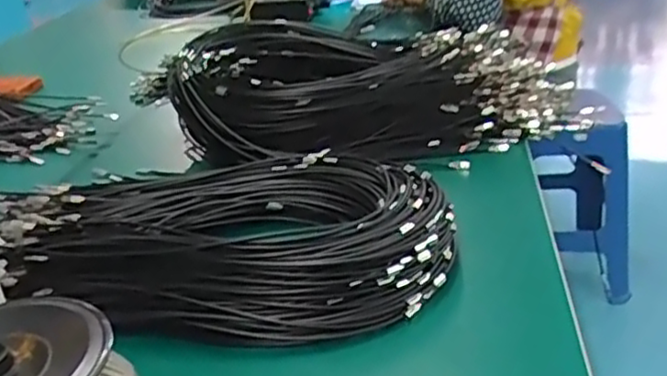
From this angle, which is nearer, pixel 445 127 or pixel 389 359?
pixel 389 359

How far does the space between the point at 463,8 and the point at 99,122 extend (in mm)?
797

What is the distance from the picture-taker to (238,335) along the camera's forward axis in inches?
21.92

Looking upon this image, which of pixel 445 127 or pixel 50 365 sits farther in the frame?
pixel 445 127

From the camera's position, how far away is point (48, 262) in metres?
0.640

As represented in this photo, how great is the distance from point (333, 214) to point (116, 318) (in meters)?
0.243

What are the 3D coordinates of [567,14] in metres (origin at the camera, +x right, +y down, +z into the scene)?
(0.538, -0.400, 1.575)

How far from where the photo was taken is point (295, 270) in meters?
0.565

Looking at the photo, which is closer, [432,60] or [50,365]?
[50,365]

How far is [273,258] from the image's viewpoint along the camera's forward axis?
0.569 m

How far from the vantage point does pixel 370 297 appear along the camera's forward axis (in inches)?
22.64

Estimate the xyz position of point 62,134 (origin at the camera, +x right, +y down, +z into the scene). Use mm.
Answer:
(-411, -82, 1037)

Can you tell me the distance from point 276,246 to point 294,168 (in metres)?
0.216

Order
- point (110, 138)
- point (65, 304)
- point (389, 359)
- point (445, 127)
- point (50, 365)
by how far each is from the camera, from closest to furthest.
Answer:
1. point (50, 365)
2. point (65, 304)
3. point (389, 359)
4. point (445, 127)
5. point (110, 138)

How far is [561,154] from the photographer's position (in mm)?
1736

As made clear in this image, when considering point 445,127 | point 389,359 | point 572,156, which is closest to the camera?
point 389,359

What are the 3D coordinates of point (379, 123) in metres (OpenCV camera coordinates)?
(0.059, -0.084, 0.884)

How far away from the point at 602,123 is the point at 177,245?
1219 millimetres

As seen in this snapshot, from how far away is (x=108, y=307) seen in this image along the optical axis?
23.71 inches

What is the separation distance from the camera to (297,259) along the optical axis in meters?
0.567

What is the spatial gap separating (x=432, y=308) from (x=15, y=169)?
2.246ft

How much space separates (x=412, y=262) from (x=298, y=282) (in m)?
0.101

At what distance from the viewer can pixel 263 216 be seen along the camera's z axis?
743 millimetres
